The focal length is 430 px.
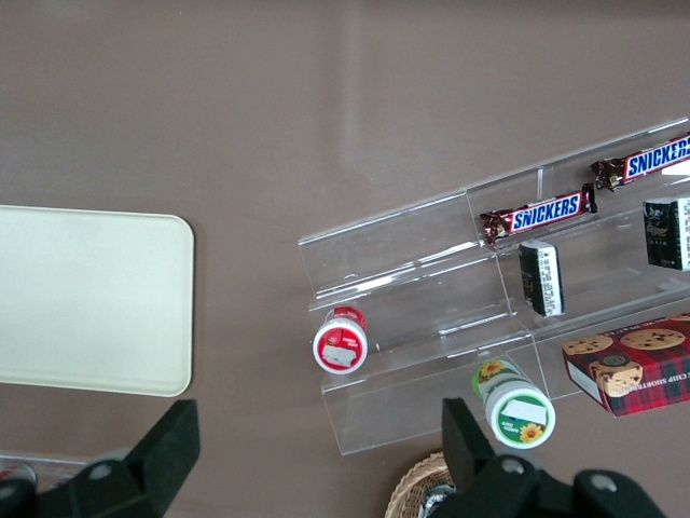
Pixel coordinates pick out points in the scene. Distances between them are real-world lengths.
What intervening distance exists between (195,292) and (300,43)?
36.3 centimetres

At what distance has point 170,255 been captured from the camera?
0.596 metres

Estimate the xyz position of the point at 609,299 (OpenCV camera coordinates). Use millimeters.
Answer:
(328, 55, 547)

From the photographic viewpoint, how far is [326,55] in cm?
55.4

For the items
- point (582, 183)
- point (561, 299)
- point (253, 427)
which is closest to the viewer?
point (561, 299)

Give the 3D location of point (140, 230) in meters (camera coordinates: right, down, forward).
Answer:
(-0.293, -0.035, 0.597)

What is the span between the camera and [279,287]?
1.944 feet

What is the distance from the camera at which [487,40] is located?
54.1cm

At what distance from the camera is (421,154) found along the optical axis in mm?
560

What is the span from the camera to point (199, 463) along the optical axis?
63.2 cm

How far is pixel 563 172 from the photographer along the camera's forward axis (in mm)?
549

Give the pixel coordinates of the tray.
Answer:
(93, 302)

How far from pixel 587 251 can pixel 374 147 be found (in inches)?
12.06

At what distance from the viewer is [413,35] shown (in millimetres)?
545

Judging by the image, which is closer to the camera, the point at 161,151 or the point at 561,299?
the point at 561,299

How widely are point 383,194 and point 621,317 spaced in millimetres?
324

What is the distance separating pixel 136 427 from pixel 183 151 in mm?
407

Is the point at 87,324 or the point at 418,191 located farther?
the point at 87,324
